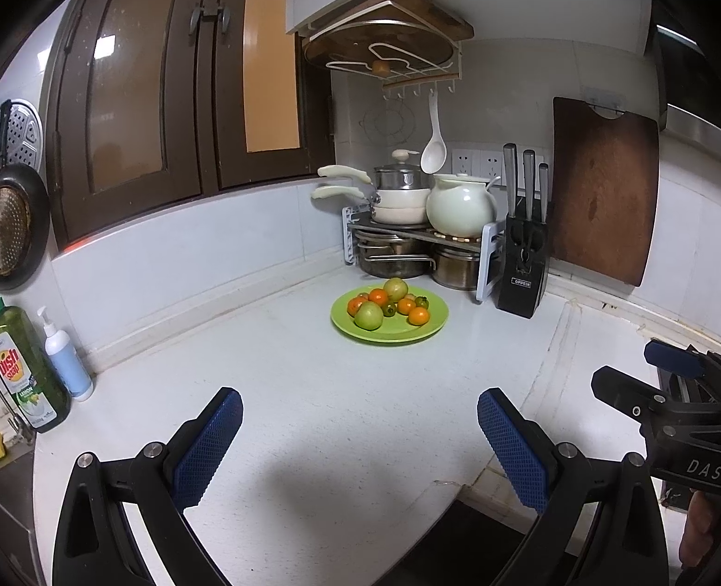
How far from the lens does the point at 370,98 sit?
0.660 meters

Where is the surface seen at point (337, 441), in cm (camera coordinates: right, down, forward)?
(-2.6, 16.9, 29.3)

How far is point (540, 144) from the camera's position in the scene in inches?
19.83

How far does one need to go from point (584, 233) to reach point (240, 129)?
830 mm

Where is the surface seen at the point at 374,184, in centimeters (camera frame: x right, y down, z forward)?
(3.9, -30.5, 75.9)

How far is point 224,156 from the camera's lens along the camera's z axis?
21.88 inches

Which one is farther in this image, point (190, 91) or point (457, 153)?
point (457, 153)

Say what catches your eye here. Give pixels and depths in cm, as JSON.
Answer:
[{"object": "white countertop", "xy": [316, 411], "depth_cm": 33.8}]

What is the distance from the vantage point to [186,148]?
1.591ft

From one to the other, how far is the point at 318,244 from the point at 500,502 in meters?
0.693

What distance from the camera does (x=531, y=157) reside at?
0.362 meters

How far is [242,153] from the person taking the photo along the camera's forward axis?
58.6 centimetres

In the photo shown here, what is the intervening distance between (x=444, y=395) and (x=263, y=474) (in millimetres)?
248

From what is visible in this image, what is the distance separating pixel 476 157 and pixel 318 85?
0.486 metres

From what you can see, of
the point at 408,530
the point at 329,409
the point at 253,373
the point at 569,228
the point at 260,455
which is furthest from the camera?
the point at 569,228

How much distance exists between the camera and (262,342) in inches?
19.02

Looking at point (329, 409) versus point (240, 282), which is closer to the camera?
point (329, 409)

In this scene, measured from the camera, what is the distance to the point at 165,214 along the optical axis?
452 millimetres
